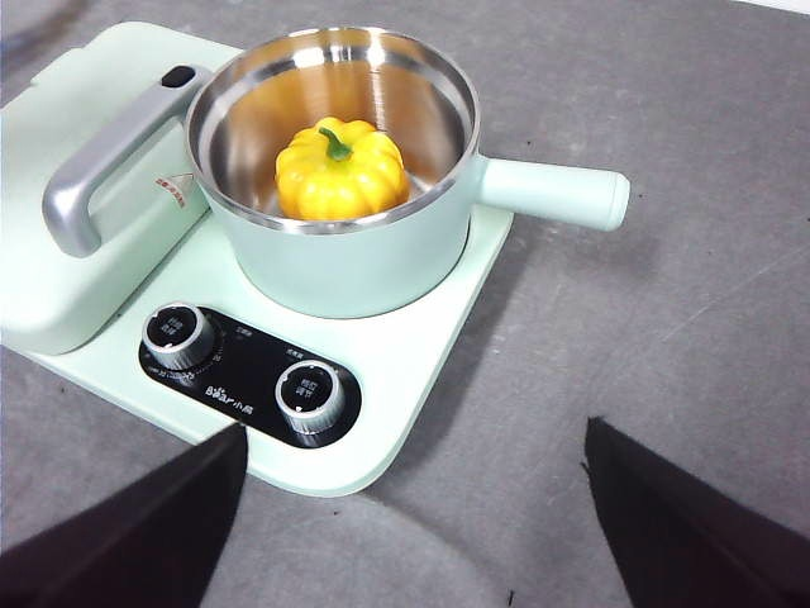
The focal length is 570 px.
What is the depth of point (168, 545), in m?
0.09
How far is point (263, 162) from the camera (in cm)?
35.2
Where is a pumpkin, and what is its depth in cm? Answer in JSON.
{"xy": [339, 169], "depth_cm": 33.1}
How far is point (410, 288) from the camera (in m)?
0.33
